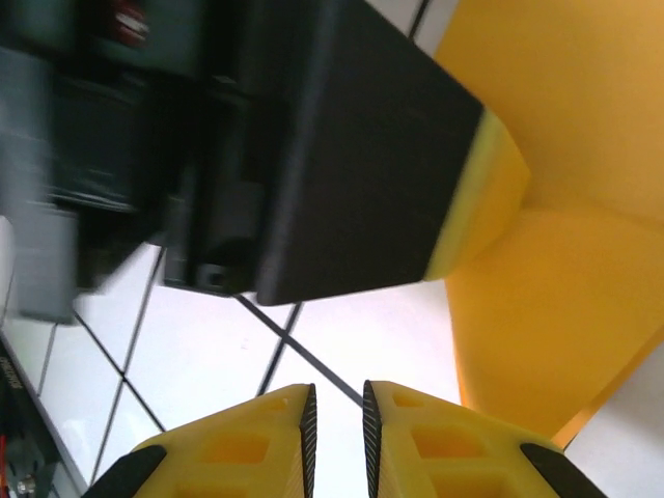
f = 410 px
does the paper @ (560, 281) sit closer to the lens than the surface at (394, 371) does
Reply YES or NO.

YES

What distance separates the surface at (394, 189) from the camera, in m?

about 0.076 m

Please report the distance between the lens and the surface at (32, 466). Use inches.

about 12.4 in

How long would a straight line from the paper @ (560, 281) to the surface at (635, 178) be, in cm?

about 3.2 cm

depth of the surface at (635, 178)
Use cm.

about 10.4 cm

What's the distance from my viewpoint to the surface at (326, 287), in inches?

about 3.2 in

